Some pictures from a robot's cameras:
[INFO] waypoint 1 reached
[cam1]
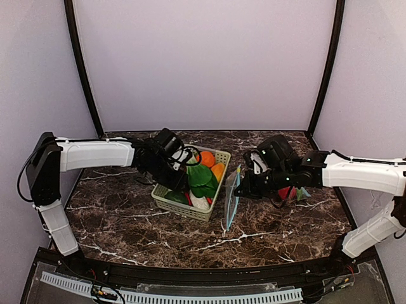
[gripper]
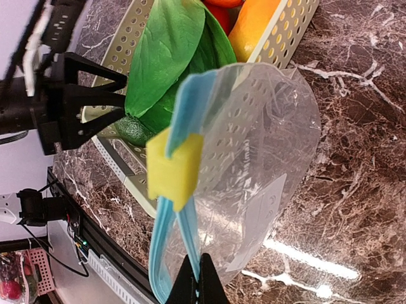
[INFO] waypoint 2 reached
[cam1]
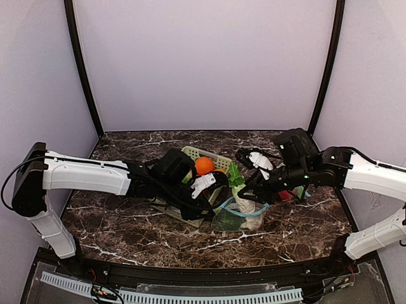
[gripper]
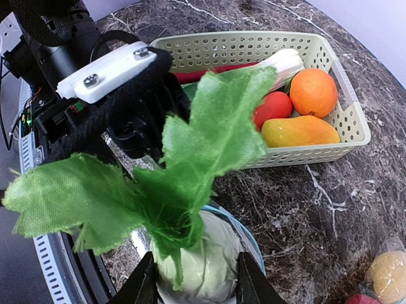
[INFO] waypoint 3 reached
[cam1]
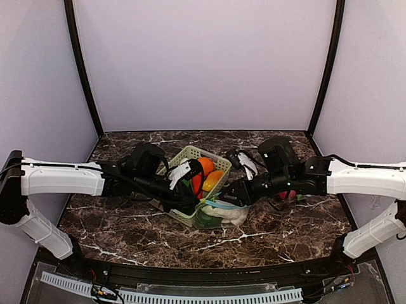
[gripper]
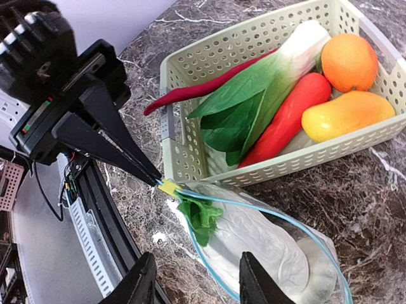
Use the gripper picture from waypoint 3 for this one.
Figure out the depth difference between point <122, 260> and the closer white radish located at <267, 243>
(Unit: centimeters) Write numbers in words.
Eighteen centimetres.
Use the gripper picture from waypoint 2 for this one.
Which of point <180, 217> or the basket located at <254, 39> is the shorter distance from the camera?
Point <180, 217>.
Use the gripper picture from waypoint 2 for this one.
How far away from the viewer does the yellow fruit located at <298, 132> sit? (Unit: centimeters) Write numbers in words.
Twenty-six centimetres.
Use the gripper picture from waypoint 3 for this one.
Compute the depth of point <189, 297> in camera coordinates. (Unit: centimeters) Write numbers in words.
Twenty-five centimetres.
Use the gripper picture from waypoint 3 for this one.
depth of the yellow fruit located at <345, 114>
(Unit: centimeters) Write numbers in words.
Nineteen centimetres.
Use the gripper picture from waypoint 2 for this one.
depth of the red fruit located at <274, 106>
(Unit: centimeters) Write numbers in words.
Twenty-nine centimetres.
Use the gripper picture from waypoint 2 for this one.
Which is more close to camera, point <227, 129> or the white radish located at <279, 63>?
Point <227, 129>.
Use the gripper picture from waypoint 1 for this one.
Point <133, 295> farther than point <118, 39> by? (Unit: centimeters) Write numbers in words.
Eight centimetres.
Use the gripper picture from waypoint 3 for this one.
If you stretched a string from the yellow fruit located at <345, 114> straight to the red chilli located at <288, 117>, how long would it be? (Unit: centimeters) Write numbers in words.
Seven centimetres.
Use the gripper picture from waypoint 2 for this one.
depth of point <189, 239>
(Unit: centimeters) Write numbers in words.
Eight centimetres.
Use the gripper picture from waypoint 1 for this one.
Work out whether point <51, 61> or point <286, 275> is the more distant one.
Point <286, 275>.
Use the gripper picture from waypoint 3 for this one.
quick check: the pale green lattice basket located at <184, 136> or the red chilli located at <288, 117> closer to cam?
The red chilli.
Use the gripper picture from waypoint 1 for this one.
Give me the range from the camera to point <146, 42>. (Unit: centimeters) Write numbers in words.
Seventeen centimetres.
